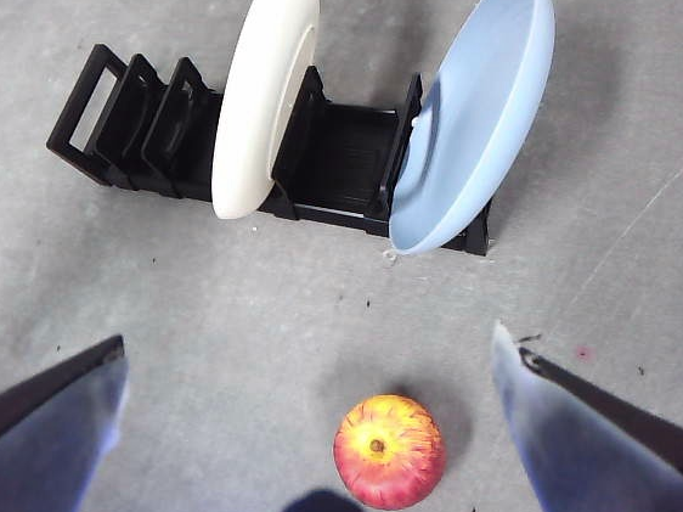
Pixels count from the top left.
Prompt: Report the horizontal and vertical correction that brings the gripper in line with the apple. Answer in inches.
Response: Right 1.9 inches; down 6.8 inches

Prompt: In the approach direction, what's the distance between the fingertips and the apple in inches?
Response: Around 6.3 inches

